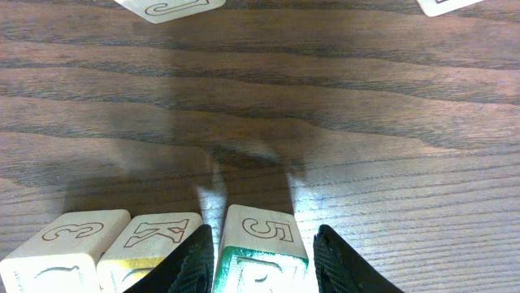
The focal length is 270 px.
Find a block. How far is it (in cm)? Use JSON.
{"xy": [264, 260], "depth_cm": 8.9}
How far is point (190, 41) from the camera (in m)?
0.098
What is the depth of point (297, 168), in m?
0.113
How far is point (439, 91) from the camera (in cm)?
10.8
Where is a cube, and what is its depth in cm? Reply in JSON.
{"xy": [156, 232], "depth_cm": 10.0}
